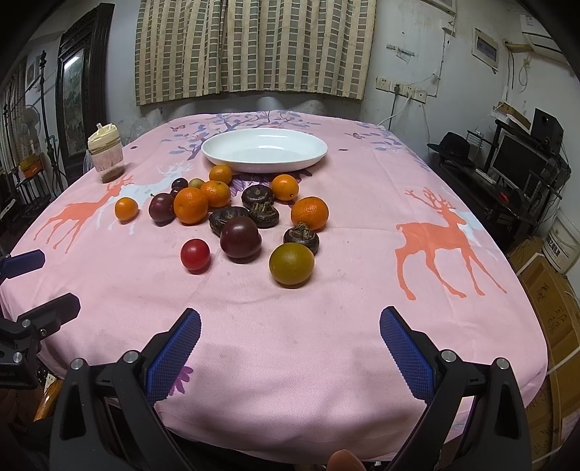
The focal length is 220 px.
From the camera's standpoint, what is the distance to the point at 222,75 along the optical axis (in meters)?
0.925

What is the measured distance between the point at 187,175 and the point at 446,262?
17.21 inches

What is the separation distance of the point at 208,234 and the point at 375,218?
0.214 metres

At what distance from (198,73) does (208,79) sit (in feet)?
0.362

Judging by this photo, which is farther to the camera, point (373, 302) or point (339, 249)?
point (339, 249)

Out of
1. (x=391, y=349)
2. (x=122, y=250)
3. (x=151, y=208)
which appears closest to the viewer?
(x=391, y=349)

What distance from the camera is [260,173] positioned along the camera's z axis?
1.217ft

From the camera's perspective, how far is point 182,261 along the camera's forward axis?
0.645 ft

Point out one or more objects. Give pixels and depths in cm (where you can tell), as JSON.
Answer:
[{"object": "monitor", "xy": [518, 163]}, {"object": "lone orange", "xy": [126, 209], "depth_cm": 25.0}, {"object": "red tomato", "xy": [195, 255], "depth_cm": 19.6}, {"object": "empty white oval plate", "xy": [265, 161]}, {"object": "lidded cup", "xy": [106, 152]}]

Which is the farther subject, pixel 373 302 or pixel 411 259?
pixel 411 259

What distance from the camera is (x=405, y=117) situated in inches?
42.67

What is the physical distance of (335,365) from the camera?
0.137 m

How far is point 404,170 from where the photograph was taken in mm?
423

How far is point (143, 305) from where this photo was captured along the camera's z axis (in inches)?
6.18

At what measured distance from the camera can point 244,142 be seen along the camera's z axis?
0.484m

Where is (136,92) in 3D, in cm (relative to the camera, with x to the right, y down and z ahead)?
(-101.6, -101.5, 93.0)

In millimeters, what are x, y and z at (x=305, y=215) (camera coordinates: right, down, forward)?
(15, -35, 246)

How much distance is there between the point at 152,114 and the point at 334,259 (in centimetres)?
163.4
